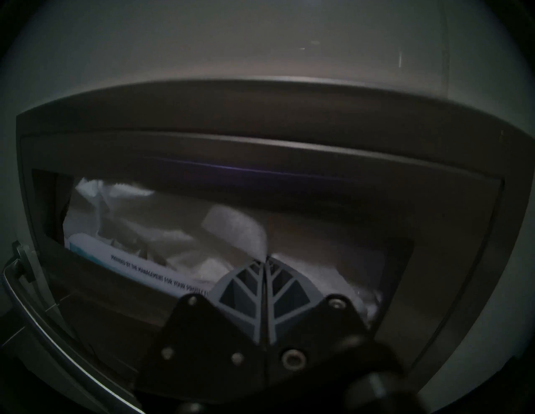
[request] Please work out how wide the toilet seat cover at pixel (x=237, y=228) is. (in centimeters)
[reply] 2.2 cm
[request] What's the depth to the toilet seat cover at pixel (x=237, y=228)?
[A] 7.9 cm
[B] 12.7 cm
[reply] B
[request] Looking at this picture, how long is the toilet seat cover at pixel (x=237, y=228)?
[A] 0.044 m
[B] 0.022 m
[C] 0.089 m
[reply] A
